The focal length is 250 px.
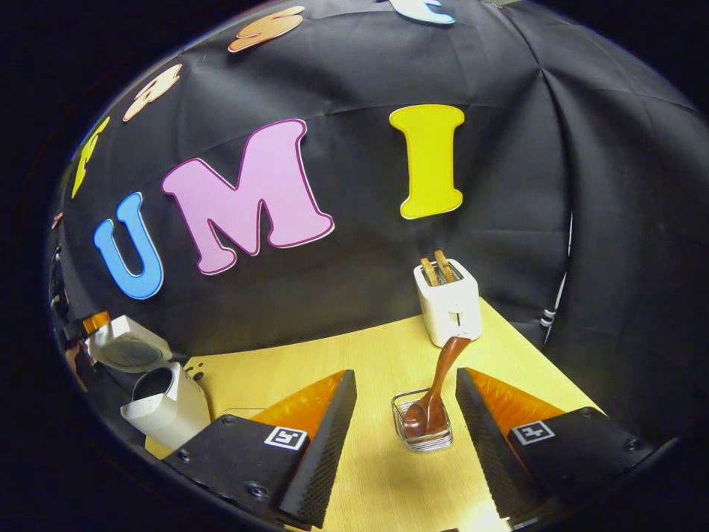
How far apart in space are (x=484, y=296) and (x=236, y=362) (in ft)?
2.73

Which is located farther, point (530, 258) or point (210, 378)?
point (210, 378)

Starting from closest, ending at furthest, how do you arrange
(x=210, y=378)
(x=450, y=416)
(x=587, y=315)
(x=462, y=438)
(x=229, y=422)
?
(x=229, y=422) → (x=462, y=438) → (x=450, y=416) → (x=587, y=315) → (x=210, y=378)

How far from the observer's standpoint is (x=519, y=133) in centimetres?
41.1

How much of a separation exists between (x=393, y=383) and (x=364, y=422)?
119 mm

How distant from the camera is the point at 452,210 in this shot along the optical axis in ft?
1.81

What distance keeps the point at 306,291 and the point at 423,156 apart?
45.6 cm

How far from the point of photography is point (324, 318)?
0.65 m

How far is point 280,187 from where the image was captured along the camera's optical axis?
0.46 metres

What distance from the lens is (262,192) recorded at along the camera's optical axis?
454mm

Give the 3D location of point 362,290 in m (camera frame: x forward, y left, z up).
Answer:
(0.628, -0.021, -0.072)

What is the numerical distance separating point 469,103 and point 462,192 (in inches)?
10.57

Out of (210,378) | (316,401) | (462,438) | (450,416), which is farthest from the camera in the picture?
(210,378)

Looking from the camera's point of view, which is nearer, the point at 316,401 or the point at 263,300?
the point at 316,401

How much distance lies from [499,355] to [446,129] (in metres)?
0.58

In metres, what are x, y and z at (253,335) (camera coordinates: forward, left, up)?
(0.655, 0.311, -0.228)

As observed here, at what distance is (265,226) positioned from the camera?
49.1 cm

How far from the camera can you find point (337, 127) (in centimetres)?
41.7

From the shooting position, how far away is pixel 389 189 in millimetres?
501

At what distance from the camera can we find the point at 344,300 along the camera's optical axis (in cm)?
63.5

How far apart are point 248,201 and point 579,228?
2.556 ft

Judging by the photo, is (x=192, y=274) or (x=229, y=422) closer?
(x=229, y=422)

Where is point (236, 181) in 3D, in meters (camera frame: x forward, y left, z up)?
(0.432, 0.252, 0.195)
